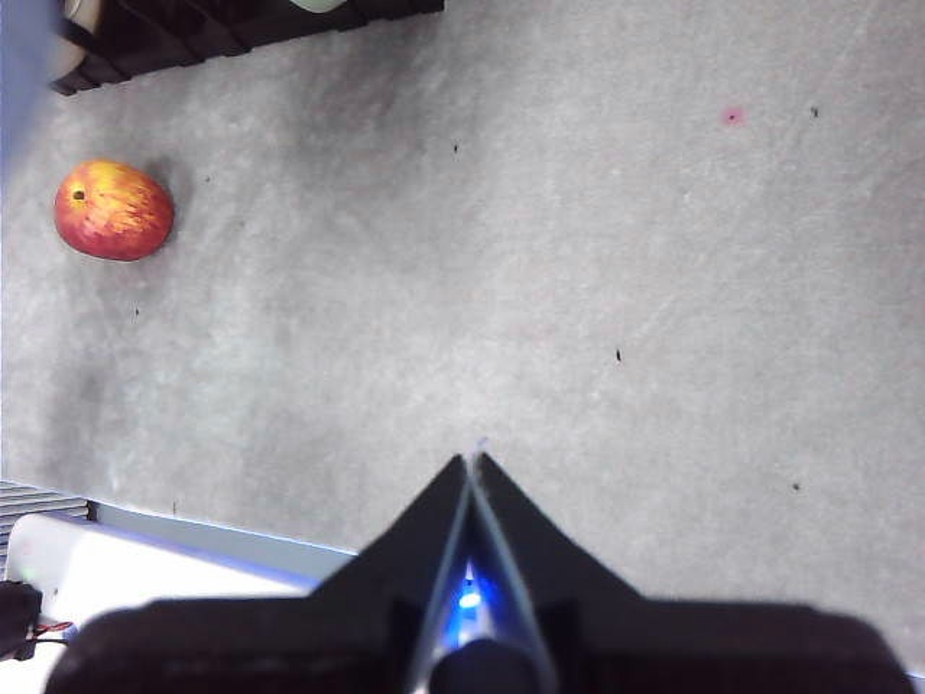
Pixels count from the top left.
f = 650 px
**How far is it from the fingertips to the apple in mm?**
435 millimeters

